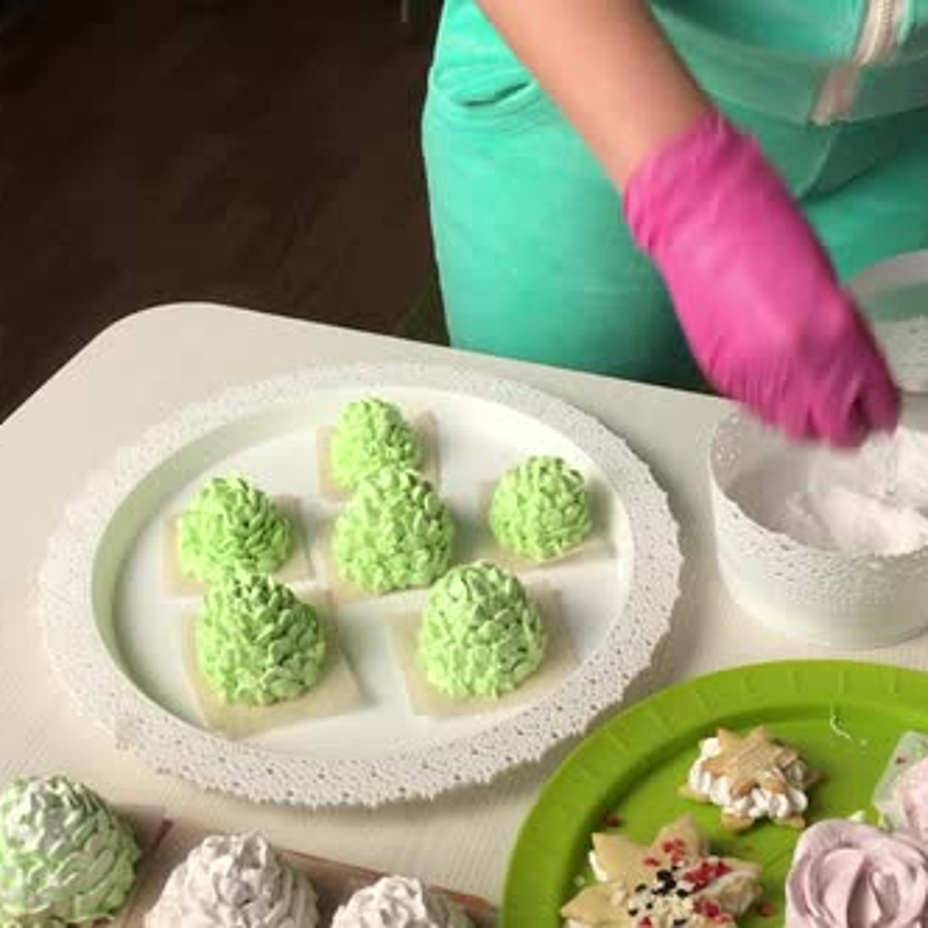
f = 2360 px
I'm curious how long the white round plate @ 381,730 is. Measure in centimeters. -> I'd say 33.0 centimeters.
